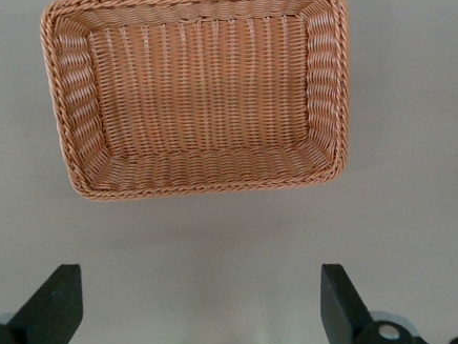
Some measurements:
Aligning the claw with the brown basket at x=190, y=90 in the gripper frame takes 39 millimetres left and 66 millimetres up.
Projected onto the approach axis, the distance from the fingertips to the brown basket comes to 370 millimetres.
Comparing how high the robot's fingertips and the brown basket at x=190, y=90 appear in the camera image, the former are lower.
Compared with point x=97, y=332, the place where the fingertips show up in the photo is higher.
